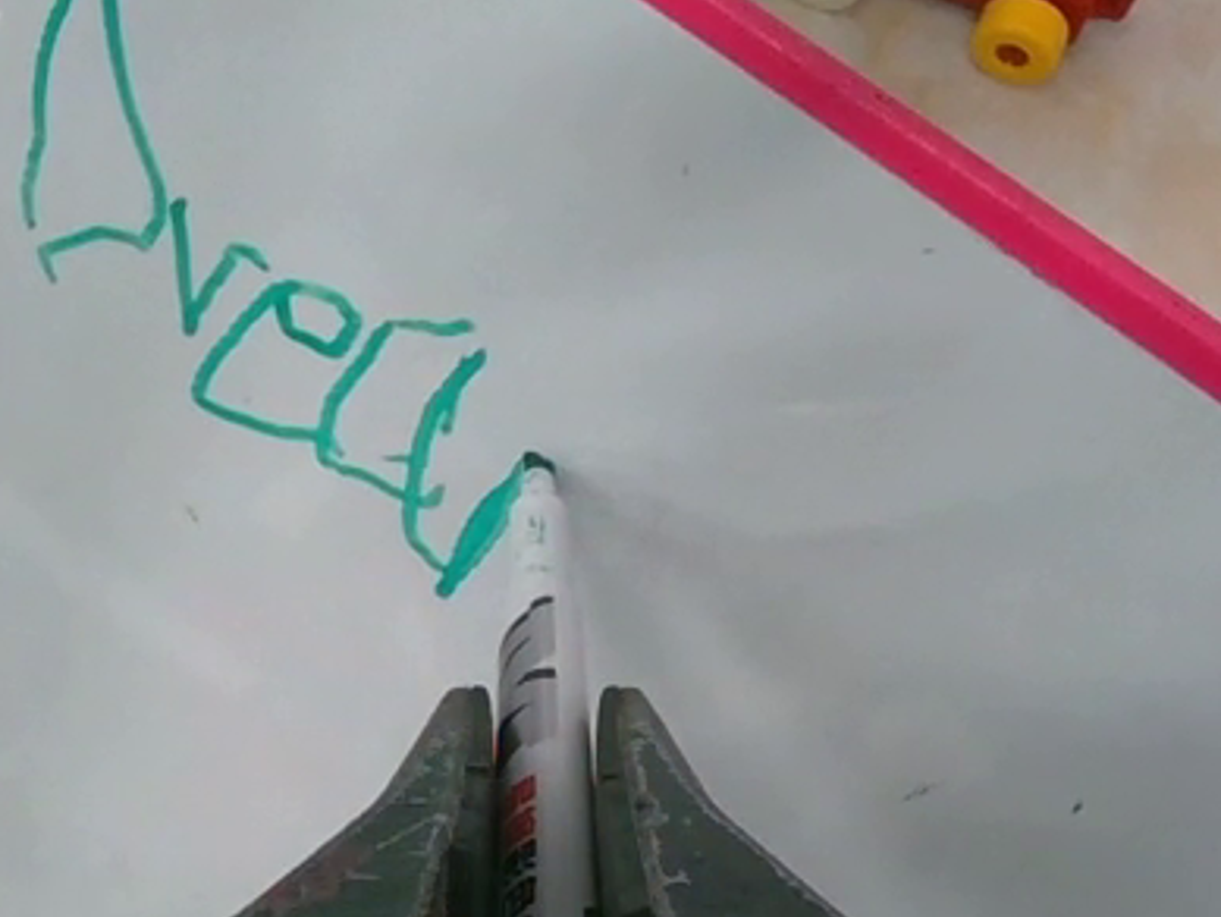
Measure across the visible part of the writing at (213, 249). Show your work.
Physical size ~ 10.5 cm
Edge pixels: (38, 50), (484, 557)
Size in pixels = sqrt((484 - 38)**2 + (557 - 50)**2) = 675 px
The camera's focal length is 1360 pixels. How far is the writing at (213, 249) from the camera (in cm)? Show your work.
Distance = focal length * physical size / size in pixels = 1360 * 10.5 / 675 = 21.2 cm
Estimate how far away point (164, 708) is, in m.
0.264
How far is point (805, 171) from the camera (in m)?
0.160
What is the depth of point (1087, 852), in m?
0.181
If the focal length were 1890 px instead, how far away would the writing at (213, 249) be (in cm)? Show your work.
Distance = focal length * physical size / size in pixels = 1890 * 10.5 / 675 = 29.4 cm
